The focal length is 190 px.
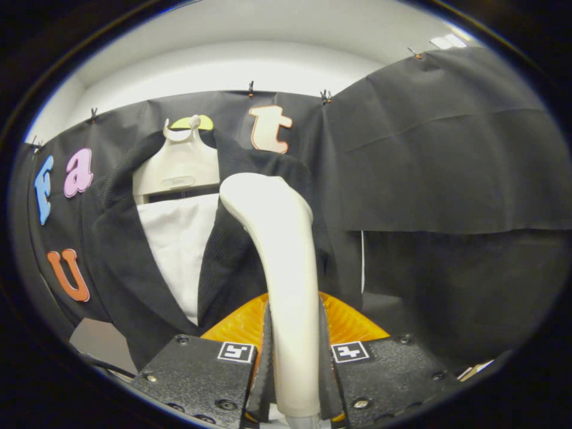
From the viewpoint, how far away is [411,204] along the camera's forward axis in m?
0.506

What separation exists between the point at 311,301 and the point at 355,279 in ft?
2.777

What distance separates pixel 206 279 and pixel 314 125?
3.137 ft

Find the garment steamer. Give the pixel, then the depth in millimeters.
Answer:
[283,268], 113 millimeters

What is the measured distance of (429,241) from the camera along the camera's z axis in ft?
1.690

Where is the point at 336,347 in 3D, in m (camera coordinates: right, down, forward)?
(0.021, 0.067, 0.062)

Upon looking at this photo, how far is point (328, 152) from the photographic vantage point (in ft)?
2.887

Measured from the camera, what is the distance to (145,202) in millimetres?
206

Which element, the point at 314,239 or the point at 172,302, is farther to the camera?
the point at 314,239

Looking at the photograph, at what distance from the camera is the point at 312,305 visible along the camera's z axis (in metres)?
0.102

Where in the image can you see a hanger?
(177, 164)

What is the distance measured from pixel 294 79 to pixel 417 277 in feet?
4.187

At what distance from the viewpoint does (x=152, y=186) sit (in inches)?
8.39

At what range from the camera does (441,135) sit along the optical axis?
34.9 centimetres

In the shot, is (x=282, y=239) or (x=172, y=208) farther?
(x=172, y=208)

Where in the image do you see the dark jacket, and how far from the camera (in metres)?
[149,280], 0.164 metres

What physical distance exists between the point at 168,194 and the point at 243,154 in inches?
4.76

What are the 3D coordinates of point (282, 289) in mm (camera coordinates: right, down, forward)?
(-2, 51, 107)

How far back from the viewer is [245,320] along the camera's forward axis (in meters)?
0.095

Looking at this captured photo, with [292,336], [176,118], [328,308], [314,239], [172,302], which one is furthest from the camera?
[176,118]
